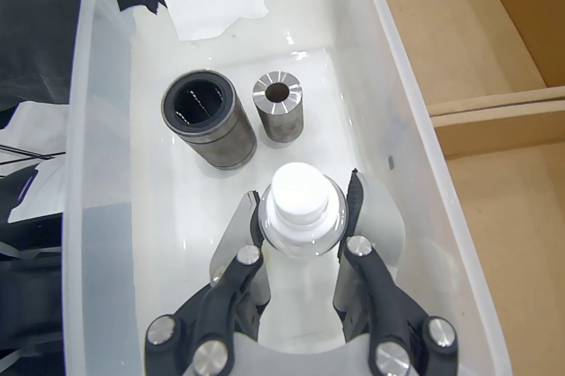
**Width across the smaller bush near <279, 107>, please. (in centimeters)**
3.4 cm

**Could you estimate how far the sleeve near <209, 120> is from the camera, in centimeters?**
15.7 cm

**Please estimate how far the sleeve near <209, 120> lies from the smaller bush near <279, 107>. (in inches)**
2.0 in

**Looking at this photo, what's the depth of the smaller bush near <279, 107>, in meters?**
0.180 m

